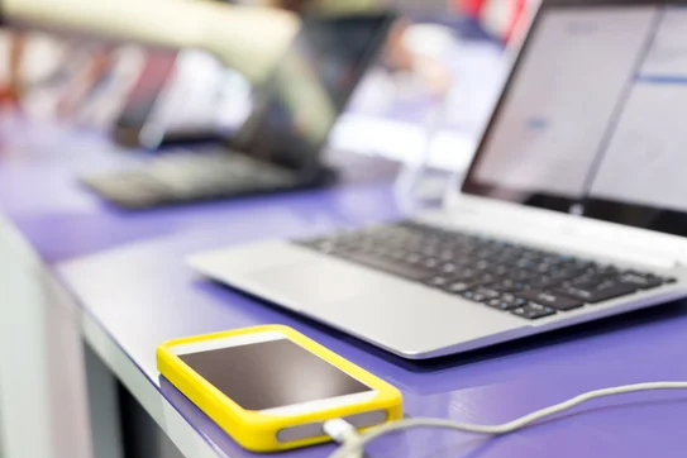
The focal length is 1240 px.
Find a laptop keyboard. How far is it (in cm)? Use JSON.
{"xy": [487, 267], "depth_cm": 65.7}
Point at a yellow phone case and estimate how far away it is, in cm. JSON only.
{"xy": [268, 424], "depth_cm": 48.1}
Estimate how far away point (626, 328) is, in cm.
60.4
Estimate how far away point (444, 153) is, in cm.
106.8
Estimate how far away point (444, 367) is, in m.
0.560
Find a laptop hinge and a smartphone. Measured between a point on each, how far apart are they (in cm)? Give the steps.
Laptop hinge: at (556, 238), depth ~ 72.6 cm
Smartphone: at (276, 386), depth ~ 51.1 cm
Gap across the image ~ 15.9 cm
Depth gap = 72.6 - 51.1 = 21.5 cm
Distance = sqrt(gap across the image**2 + depth gap**2) = sqrt(15.9**2 + 21.5**2) = 26.7 cm
